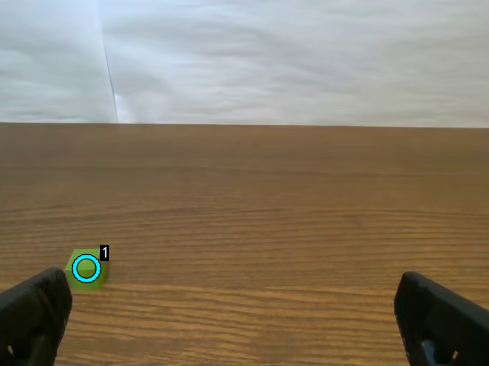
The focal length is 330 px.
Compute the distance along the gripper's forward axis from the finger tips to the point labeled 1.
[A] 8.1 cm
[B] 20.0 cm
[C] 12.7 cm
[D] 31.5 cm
C
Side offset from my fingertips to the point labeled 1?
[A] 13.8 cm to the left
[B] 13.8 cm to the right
A
